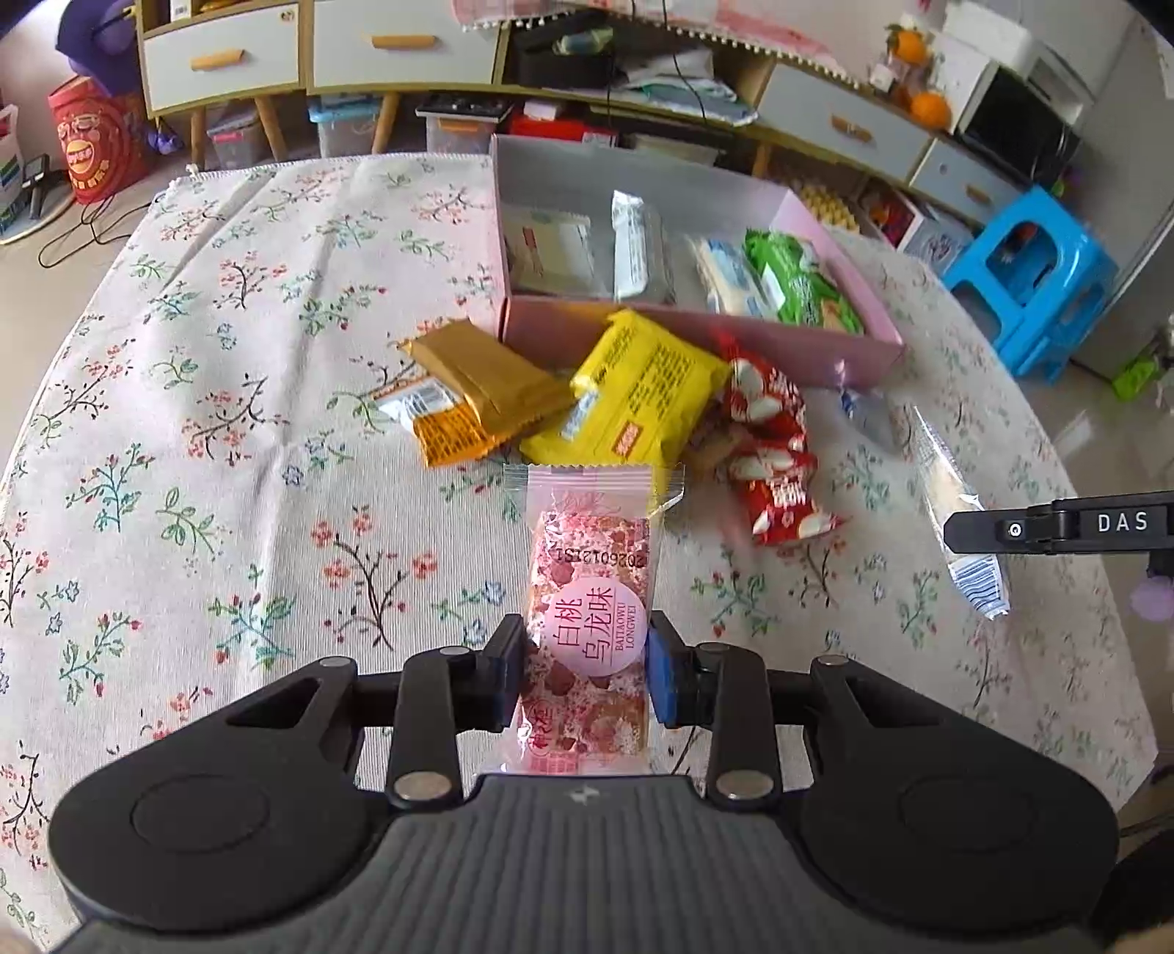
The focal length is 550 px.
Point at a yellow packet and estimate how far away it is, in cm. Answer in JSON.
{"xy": [630, 399], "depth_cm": 21.7}
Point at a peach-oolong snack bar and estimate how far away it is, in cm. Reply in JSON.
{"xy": [588, 608], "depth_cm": 14.1}
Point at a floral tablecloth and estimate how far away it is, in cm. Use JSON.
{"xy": [219, 440], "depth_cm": 21.0}
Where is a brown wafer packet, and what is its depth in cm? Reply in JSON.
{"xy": [477, 382], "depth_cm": 21.6}
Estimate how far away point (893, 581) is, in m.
0.252
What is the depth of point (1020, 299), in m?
1.178
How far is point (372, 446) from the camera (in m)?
0.226
